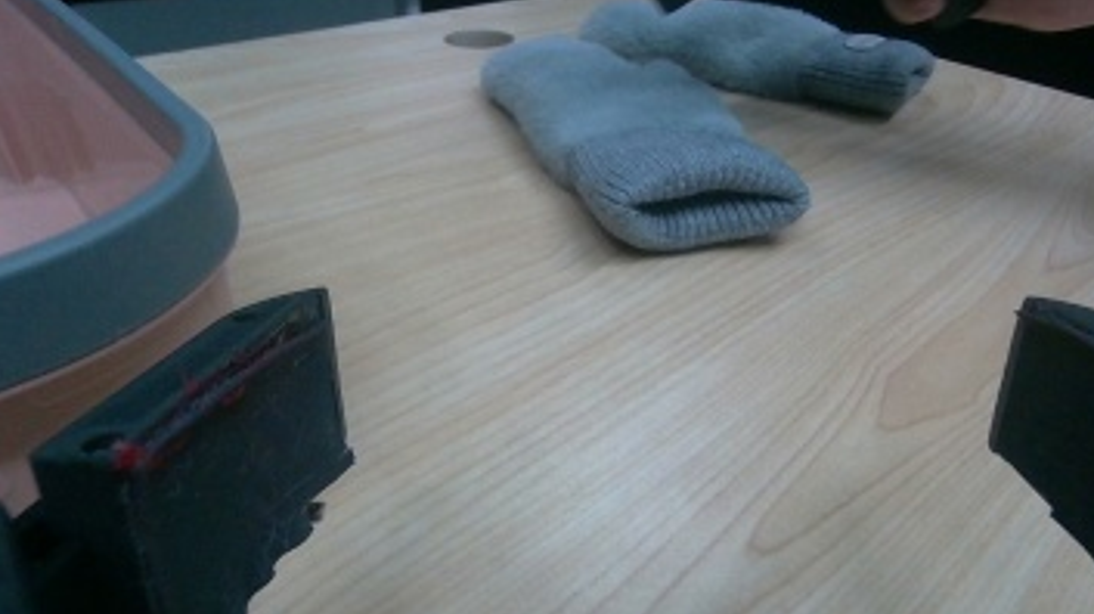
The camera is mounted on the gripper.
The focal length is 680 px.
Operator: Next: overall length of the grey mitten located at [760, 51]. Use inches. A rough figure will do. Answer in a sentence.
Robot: Based on the photo, the length of the grey mitten located at [760, 51] is estimated at 8 inches.
